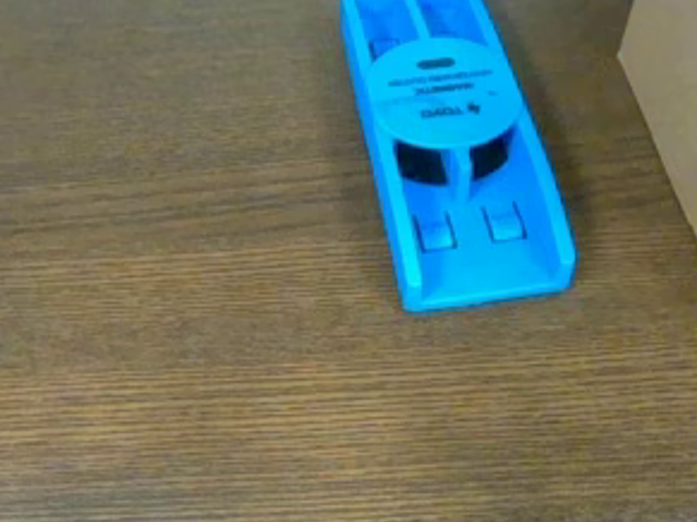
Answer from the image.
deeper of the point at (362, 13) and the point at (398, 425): The point at (362, 13).
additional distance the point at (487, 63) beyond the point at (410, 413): 4.8 cm.
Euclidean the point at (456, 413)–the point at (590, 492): 4.2 cm.
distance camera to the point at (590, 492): 20.6 cm.
